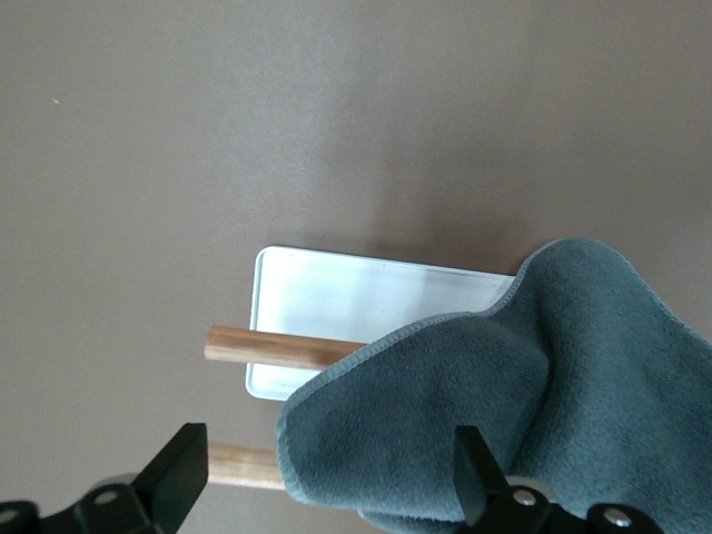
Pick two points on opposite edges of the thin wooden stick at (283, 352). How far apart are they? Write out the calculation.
Actual span ≈ 1.3 cm
Opposite edges: (282, 365), (285, 335)
Span in pixels = √((285 - 282)² + (365 - 335)²) = 30 px
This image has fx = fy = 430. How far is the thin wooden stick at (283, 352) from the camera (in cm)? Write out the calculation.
Distance from the camera = focal length × actual span / span in pixels = 430 × 1.3 / 30 = 18.6 cm
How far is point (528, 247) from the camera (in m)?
0.288
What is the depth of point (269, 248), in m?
0.279
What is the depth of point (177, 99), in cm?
26.4
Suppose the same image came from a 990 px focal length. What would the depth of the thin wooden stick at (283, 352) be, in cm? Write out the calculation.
Distance from the camera = focal length × actual span / span in pixels = 990 × 1.3 / 30 = 42.9 cm
